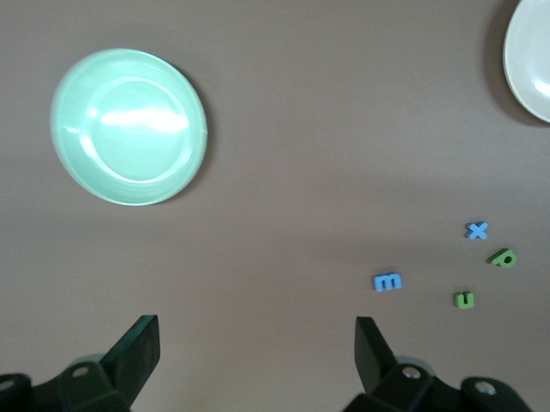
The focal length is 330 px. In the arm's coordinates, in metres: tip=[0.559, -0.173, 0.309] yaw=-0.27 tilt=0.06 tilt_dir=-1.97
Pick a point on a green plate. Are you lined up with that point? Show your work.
Green plate: at (129, 119)
Where the gripper would land: (272, 219)
Gap right in the picture ≈ -0.193 m
Gap up in the picture ≈ 0.142 m
Picture right, in the arm's axes = (cos(yaw), sin(yaw)) = (cos(-0.27), sin(-0.27)) = (0.964, -0.267)
Picture up, in the arm's axes = (-sin(yaw), cos(yaw)) = (0.267, 0.964)
Move = gap right × picture right + gap up × picture up = -0.193 × (0.964, -0.267) + 0.142 × (0.267, 0.964) = (-0.148, 0.188) m
Goal = tip + move = (0.559, -0.173) + (-0.148, 0.188) = (0.411, 0.015) m
Length of the move = √((-0.148)² + 0.188²) = 0.239 m
Lined up (within 0.02 m)? 0.239 ≥ 0.02, so no
